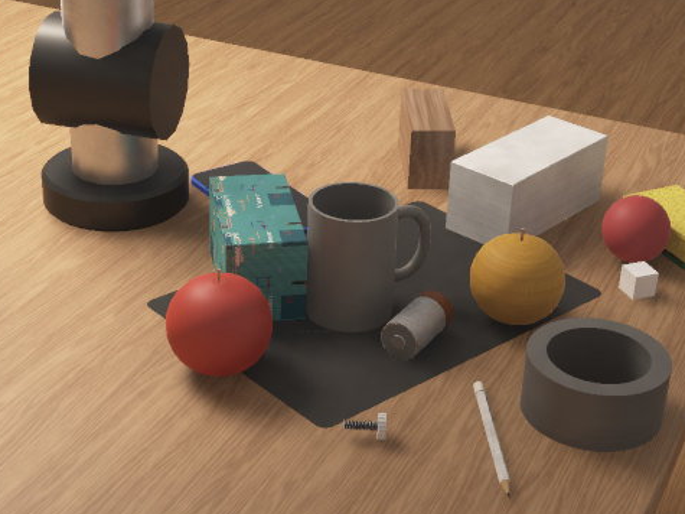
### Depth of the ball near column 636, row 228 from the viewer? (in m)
1.19 m

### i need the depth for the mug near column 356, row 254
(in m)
1.07 m

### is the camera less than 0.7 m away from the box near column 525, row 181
no

